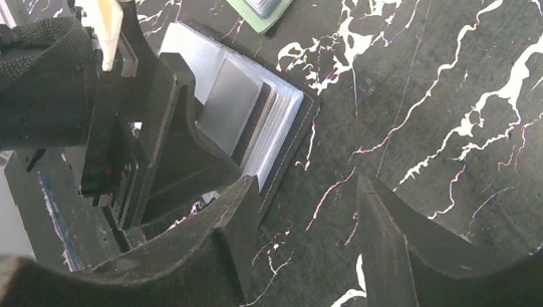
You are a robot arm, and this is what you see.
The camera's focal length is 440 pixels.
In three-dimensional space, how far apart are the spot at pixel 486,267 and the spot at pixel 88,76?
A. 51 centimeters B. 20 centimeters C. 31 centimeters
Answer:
B. 20 centimeters
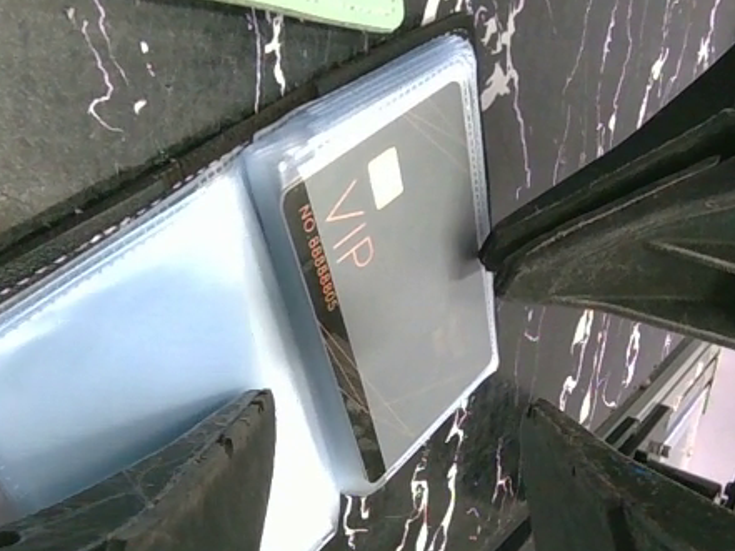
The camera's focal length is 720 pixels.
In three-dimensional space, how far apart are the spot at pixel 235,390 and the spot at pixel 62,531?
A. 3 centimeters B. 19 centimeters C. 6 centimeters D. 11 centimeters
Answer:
C. 6 centimeters
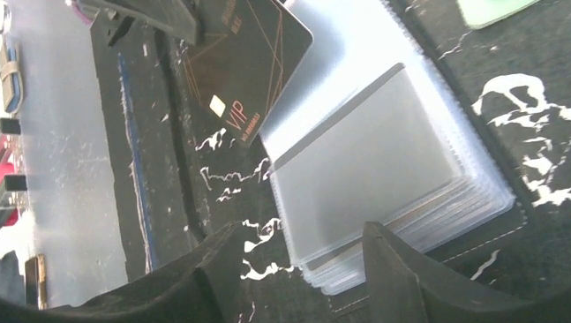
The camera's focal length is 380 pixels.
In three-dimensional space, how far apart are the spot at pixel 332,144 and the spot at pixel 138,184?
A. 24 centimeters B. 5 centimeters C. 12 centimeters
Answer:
A. 24 centimeters
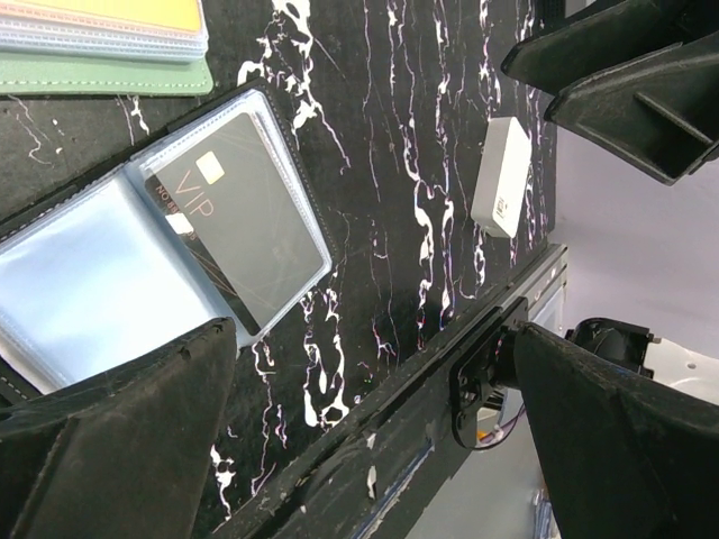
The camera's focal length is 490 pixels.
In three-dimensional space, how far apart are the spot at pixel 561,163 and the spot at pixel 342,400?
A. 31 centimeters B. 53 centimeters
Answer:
B. 53 centimeters
